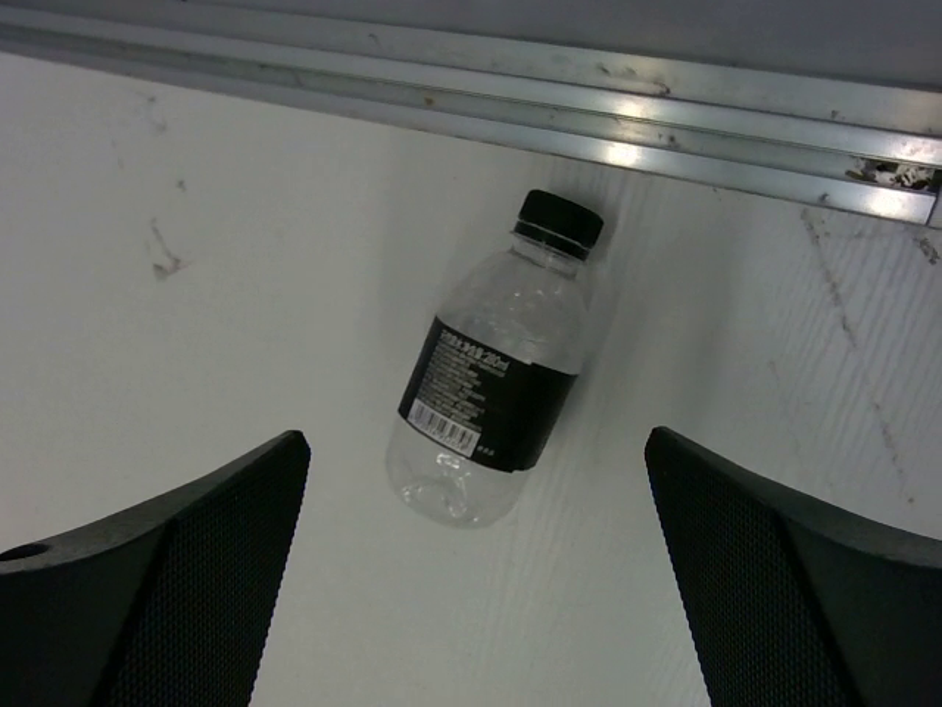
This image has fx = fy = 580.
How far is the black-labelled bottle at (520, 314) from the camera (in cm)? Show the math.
Actual span ≈ 13.0 cm
Opposite edges: (427, 514), (573, 203)
Span in the image = sqrt((573 - 427)^2 + (514 - 203)^2) = 344 px
Depth = focal length * actual span / span in the image = 580 * 13.0 / 344 = 21.9 cm
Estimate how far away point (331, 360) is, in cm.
30.2
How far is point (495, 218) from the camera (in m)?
0.249
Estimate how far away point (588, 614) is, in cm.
28.4
